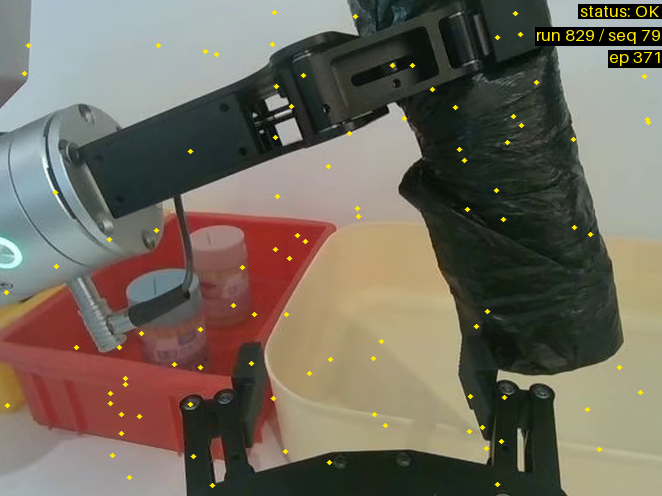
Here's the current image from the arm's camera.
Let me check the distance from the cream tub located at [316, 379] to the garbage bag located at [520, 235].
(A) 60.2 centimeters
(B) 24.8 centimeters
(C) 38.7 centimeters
B
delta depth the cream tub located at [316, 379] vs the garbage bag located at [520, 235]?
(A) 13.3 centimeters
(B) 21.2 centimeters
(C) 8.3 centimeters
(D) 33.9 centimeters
B
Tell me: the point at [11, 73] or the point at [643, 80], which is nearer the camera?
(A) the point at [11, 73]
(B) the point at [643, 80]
A
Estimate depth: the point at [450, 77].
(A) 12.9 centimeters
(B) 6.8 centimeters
A
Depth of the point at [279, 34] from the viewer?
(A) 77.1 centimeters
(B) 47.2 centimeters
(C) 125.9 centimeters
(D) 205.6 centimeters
B
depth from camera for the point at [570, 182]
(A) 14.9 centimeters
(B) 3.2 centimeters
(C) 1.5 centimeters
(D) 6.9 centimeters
A
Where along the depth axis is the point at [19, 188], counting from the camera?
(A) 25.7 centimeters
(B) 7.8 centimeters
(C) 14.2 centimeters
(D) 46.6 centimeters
C
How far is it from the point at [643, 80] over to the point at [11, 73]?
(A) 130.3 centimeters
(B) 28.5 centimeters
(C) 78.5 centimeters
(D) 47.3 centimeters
D
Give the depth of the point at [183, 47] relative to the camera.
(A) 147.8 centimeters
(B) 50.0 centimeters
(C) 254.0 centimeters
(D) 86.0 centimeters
B
